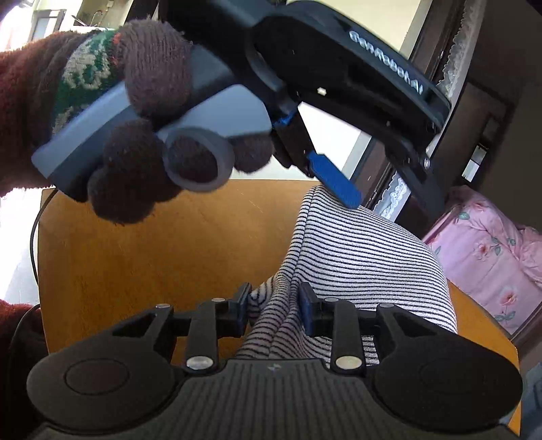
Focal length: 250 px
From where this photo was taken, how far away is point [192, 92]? 105 mm
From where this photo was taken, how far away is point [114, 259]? 175 mm
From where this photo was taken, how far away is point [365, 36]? 72 mm
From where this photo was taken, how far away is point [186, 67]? 97 mm
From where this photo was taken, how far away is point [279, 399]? 43 mm
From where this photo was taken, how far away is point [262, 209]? 342 mm
